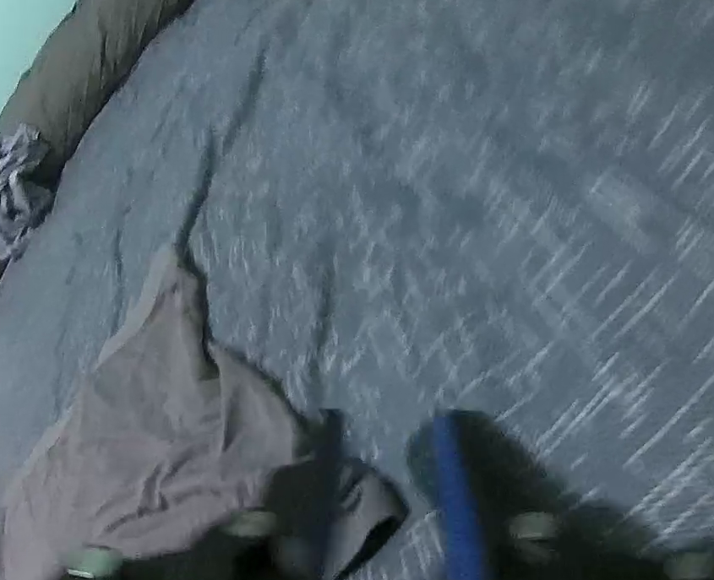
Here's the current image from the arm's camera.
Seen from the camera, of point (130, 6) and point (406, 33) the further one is point (130, 6).
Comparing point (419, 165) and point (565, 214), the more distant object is point (419, 165).
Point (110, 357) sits 0.30 metres from the camera.
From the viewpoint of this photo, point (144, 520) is 0.21 metres away.
